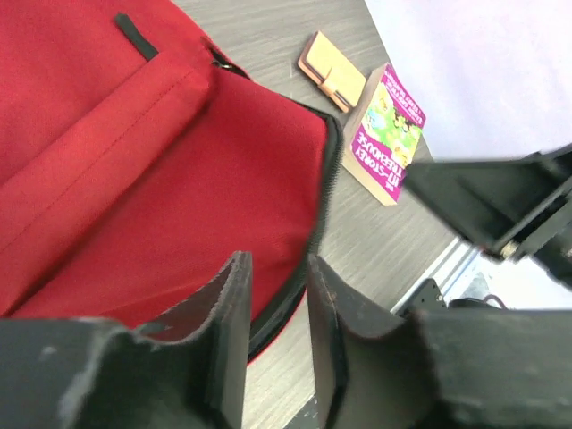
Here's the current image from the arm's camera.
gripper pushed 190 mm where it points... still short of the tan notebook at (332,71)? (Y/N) Y.
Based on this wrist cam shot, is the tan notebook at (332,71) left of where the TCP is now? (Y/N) N.
